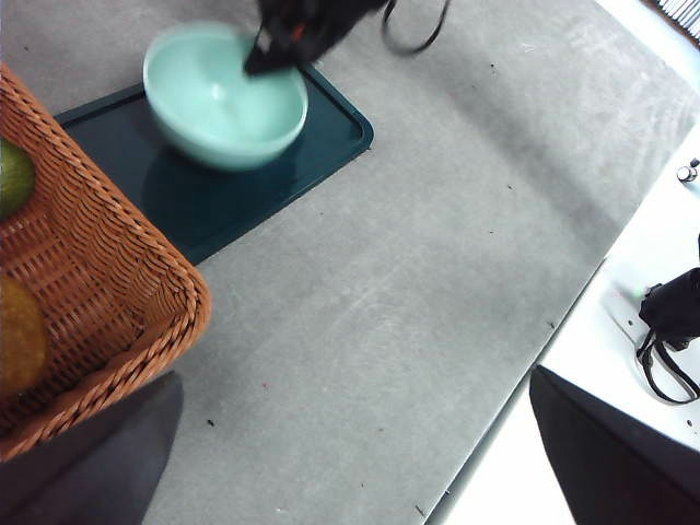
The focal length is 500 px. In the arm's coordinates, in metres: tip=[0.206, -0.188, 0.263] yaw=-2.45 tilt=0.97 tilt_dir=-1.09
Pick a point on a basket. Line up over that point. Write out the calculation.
Basket: at (100, 284)
Going straight down, the gripper lands at: (254, 511)
Error right in the picture ~ -0.121 m
Error up in the picture ~ 0.134 m
Picture right, in the arm's axes = (cos(yaw), sin(yaw)) = (cos(-2.45), sin(-2.45)) = (-0.770, -0.638)
Picture up, in the arm's axes = (-sin(yaw), cos(yaw)) = (0.638, -0.770)
Move = error right * picture right + error up * picture up = -0.121 * (-0.770, -0.638) + 0.134 * (0.638, -0.770) = (0.179, -0.026) m
Target = tip + move = (0.206, -0.188) + (0.179, -0.026) = (0.385, -0.214) m
Length of the move = sqrt(0.179**2 + (-0.026)**2) = 0.181 m
Lined up to begin with (within 0.02 m)? 0.181 >= 0.02, so no
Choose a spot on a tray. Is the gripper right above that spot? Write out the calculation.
Tray: at (329, 131)
Going straight down, the gripper lands at: (254, 511)
Error right in the picture ~ 0.036 m
Error up in the picture ~ 0.335 m
Picture right, in the arm's axes = (cos(yaw), sin(yaw)) = (cos(-2.45), sin(-2.45)) = (-0.770, -0.638)
Picture up, in the arm's axes = (-sin(yaw), cos(yaw)) = (0.638, -0.770)
Move = error right * picture right + error up * picture up = 0.036 * (-0.770, -0.638) + 0.335 * (0.638, -0.770) = (0.186, -0.281) m
Target = tip + move = (0.206, -0.188) + (0.186, -0.281) = (0.392, -0.469) m
Length of the move = sqrt(0.186**2 + (-0.281)**2) = 0.337 m
Lined up (within 0.02 m)? 0.337 >= 0.02, so no
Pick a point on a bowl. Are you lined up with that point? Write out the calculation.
Bowl: at (224, 98)
Going straight down, the gripper lands at: (254, 511)
Error right in the picture ~ -0.064 m
Error up in the picture ~ 0.313 m
Picture right, in the arm's axes = (cos(yaw), sin(yaw)) = (cos(-2.45), sin(-2.45)) = (-0.770, -0.638)
Picture up, in the arm's axes = (-sin(yaw), cos(yaw)) = (0.638, -0.770)
Move = error right * picture right + error up * picture up = -0.064 * (-0.770, -0.638) + 0.313 * (0.638, -0.770) = (0.249, -0.200) m
Target = tip + move = (0.206, -0.188) + (0.249, -0.200) = (0.455, -0.388) m
Length of the move = sqrt(0.249**2 + (-0.200)**2) = 0.319 m
Lined up (within 0.02 m)? 0.319 >= 0.02, so no
